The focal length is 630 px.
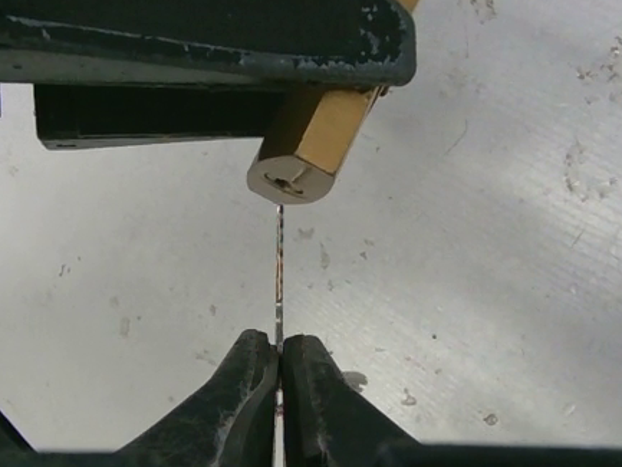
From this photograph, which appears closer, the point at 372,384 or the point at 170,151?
the point at 372,384

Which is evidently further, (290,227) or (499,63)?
(290,227)

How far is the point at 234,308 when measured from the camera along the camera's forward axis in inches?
13.10

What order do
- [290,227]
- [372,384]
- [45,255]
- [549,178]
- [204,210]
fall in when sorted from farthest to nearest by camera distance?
1. [45,255]
2. [204,210]
3. [290,227]
4. [372,384]
5. [549,178]

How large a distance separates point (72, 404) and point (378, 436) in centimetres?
34.1

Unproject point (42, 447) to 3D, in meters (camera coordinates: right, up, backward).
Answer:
(-0.171, -0.136, -0.384)

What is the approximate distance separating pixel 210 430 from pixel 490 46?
0.251 m

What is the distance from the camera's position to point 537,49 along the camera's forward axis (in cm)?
28.0

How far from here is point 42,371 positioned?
389 mm

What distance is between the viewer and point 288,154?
118 mm

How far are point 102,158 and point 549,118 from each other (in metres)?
0.255

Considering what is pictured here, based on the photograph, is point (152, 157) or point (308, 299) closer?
point (308, 299)

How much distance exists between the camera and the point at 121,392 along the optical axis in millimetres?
360

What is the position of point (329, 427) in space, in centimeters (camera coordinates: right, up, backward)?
(0.3, -2.7, -8.6)

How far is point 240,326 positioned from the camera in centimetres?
33.0

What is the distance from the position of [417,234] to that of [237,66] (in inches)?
7.99

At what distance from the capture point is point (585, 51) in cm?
27.1

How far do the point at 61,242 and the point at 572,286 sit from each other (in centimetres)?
29.8

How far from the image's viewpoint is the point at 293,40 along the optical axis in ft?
0.353

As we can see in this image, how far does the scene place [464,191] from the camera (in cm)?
28.7

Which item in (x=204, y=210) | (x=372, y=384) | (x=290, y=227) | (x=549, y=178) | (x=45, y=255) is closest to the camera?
(x=549, y=178)

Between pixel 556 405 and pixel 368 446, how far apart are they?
21.1cm

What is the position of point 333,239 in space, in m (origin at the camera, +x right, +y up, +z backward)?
(0.011, -0.003, -0.312)
